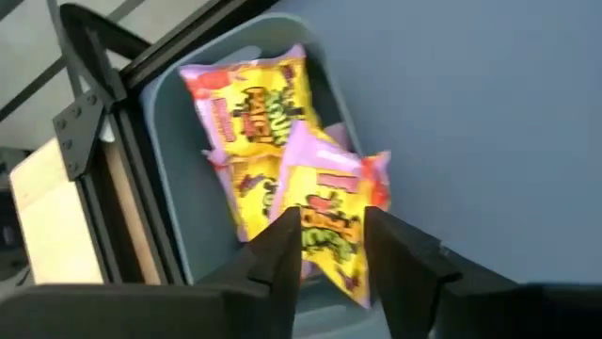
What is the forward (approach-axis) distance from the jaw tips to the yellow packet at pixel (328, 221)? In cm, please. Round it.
Around 3 centimeters.
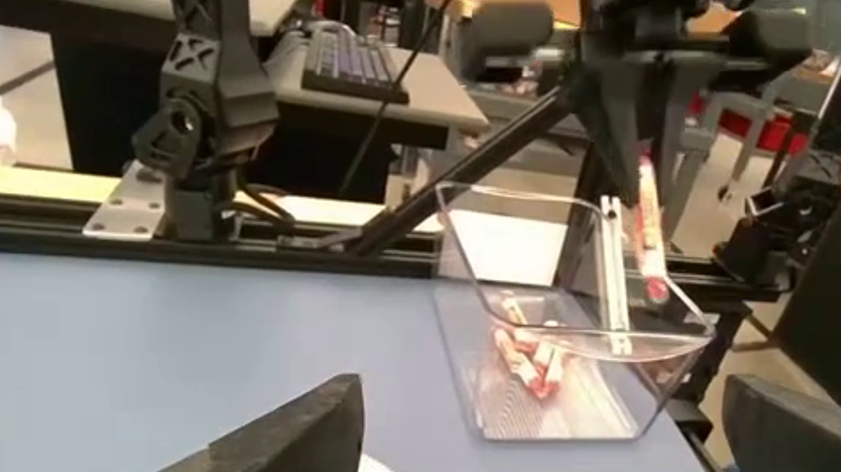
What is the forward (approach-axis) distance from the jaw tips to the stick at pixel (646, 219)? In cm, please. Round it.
Around 22 centimeters.
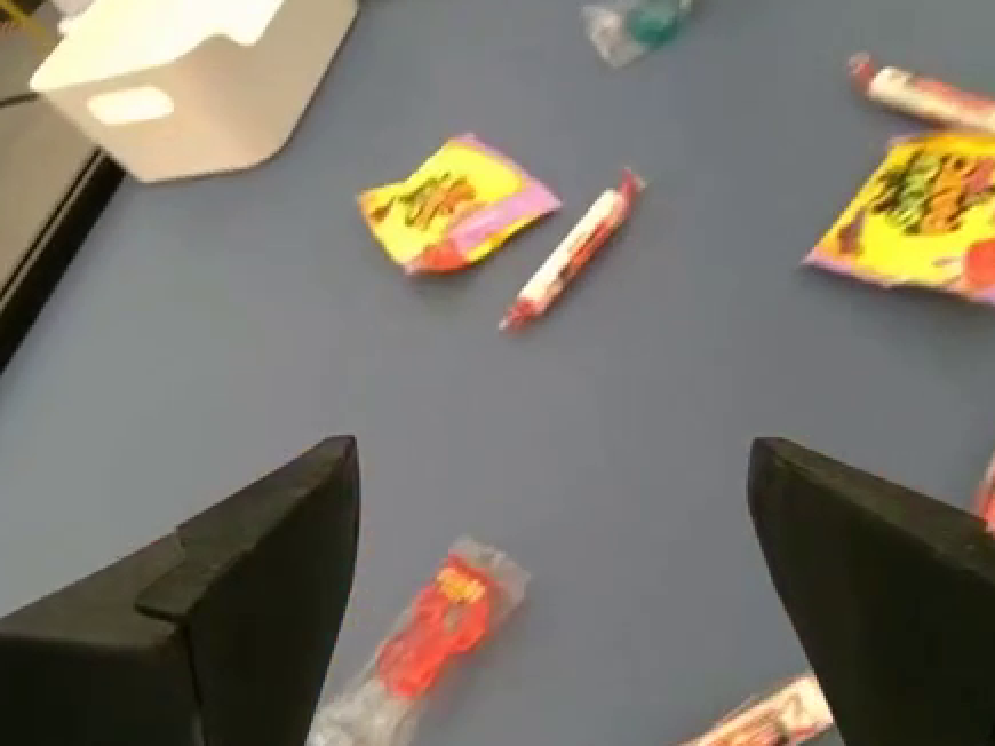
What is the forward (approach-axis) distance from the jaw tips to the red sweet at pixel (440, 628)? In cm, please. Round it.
Around 9 centimeters.
